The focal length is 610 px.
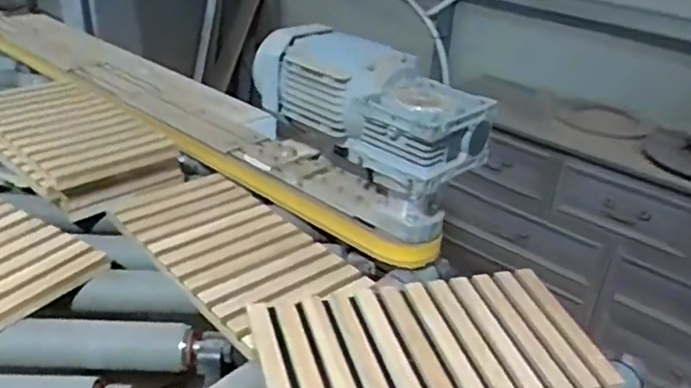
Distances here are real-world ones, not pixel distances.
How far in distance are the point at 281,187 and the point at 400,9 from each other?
1.550 metres

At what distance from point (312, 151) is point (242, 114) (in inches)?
14.78

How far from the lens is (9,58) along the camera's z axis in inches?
55.27

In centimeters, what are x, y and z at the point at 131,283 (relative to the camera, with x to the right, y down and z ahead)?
(-26.7, 11.2, 76.5)

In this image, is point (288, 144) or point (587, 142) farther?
point (587, 142)

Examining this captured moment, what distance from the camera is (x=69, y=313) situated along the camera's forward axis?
739mm

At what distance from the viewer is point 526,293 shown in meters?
0.729

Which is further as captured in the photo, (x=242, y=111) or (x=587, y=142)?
(x=587, y=142)

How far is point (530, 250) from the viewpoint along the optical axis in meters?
1.797

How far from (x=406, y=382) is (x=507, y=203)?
124.1cm

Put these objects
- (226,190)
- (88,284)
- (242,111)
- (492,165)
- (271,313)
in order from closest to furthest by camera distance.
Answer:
(271,313) < (88,284) < (226,190) < (242,111) < (492,165)

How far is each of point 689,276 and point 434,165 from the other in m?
1.153

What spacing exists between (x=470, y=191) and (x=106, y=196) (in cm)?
118.1

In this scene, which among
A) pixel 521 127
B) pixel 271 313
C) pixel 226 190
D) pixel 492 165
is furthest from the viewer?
pixel 492 165

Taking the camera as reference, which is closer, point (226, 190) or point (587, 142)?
point (226, 190)

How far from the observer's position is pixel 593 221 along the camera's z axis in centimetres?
164.6

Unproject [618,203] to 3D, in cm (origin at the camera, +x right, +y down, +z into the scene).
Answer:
(69.6, 2.3, 156.8)

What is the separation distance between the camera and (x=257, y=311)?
662 mm

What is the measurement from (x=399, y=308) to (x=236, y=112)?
0.760 metres

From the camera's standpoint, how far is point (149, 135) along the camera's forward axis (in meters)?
0.937

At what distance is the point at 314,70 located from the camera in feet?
2.779

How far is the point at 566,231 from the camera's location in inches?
67.52

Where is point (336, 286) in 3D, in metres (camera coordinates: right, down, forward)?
(-0.011, 0.109, 0.723)
